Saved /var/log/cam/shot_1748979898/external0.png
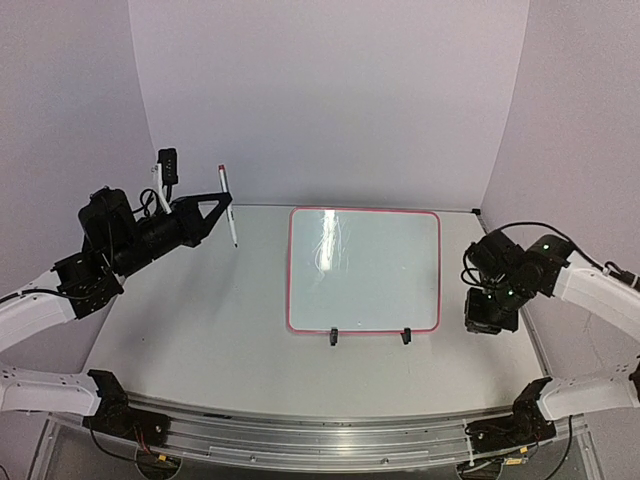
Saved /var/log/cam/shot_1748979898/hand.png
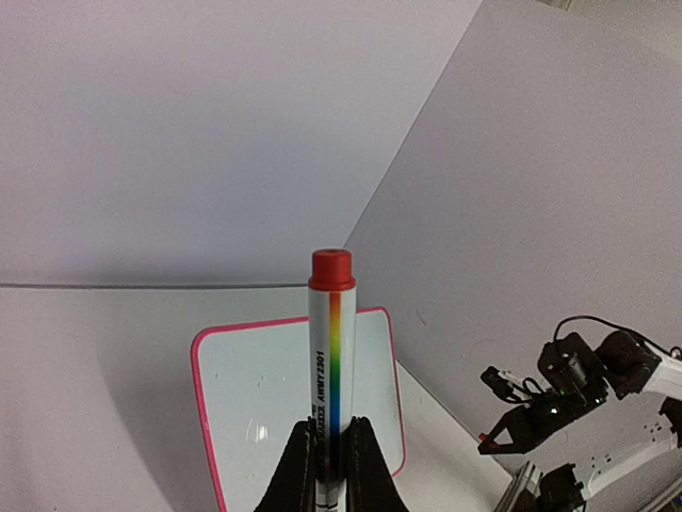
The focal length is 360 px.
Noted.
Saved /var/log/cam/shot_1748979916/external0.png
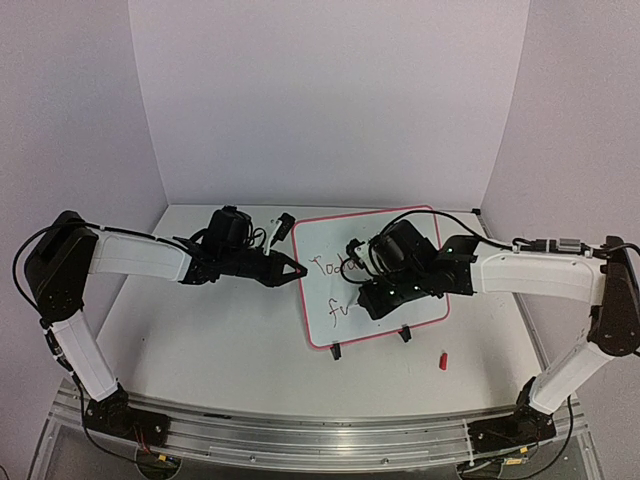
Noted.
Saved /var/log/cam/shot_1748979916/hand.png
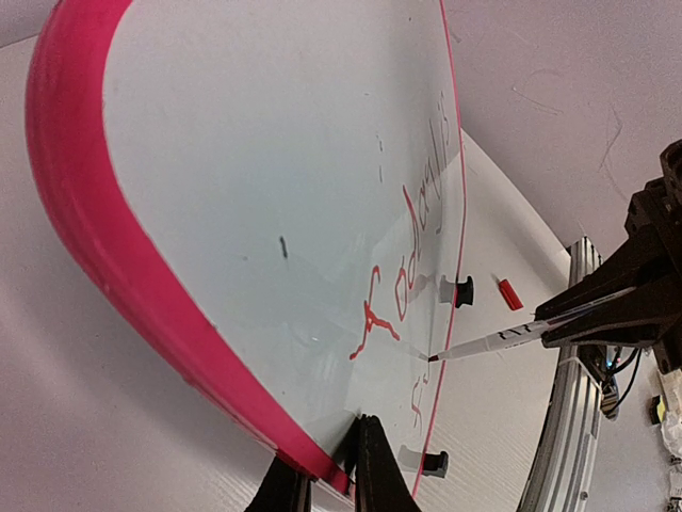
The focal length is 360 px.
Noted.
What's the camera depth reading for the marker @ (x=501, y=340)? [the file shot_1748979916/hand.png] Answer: I'd say 18.1 cm.
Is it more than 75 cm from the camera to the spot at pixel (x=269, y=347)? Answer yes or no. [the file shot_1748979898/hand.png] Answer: no
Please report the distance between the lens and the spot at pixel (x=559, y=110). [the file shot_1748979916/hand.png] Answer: 49.6 cm or so.
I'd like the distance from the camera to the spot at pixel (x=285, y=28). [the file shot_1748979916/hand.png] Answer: Roughly 6.6 cm.
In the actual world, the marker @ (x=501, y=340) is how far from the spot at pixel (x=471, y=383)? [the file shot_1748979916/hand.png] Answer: Straight line: 16.0 cm.
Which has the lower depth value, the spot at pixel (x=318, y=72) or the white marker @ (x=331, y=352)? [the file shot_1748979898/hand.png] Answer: The white marker @ (x=331, y=352).
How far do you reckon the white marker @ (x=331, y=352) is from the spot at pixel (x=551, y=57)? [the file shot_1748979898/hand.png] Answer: They're about 92.8 cm apart.
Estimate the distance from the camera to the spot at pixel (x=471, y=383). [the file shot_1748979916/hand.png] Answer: Approximately 31.4 cm.
